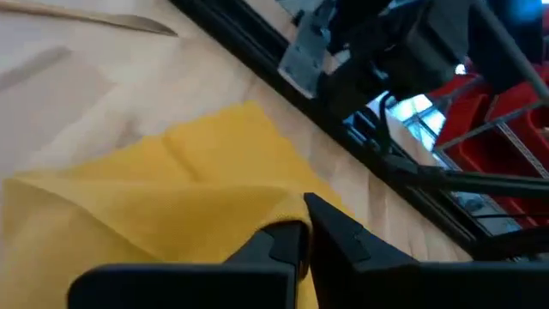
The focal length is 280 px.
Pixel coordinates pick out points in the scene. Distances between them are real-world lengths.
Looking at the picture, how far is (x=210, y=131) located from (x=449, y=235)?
0.40 meters

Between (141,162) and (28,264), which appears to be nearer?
(28,264)

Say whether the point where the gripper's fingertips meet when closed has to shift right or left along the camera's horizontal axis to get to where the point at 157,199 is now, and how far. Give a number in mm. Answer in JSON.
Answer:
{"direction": "left", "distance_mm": 78}

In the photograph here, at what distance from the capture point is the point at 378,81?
285 millimetres

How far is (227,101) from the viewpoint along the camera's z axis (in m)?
0.26

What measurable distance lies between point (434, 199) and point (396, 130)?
11.4 cm

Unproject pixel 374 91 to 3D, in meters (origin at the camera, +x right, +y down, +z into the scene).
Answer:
(0.103, -0.070, 0.293)

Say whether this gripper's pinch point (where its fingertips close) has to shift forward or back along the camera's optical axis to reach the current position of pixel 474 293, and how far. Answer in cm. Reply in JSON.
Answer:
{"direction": "back", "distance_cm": 7.4}

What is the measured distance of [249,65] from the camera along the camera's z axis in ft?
0.97

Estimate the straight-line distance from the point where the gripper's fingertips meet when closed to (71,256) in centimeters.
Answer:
11.8

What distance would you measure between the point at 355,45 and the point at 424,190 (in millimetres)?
234

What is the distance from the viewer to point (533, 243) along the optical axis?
39.7cm

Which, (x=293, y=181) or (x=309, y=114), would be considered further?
(x=309, y=114)

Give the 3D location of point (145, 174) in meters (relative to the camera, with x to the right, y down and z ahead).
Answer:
(-0.085, 0.011, 0.179)

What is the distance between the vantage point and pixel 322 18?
39.6 centimetres

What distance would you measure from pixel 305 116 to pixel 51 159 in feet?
0.78

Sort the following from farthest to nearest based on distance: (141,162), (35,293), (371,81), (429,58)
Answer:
(371,81) > (429,58) > (141,162) > (35,293)

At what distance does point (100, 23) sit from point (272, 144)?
6.59 inches

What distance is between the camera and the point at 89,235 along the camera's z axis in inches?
5.58

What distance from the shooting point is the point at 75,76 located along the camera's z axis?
180 millimetres

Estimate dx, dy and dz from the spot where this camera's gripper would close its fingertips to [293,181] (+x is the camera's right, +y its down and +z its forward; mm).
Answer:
(6, 4, 153)

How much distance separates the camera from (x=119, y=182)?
0.16 meters

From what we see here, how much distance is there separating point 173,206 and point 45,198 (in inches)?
2.43

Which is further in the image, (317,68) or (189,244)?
(317,68)

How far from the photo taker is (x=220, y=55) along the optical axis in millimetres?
276

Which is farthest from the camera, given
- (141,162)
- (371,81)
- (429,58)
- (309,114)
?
(309,114)

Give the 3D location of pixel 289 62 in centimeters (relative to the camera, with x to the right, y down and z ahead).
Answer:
(1.4, -10.6, 31.0)
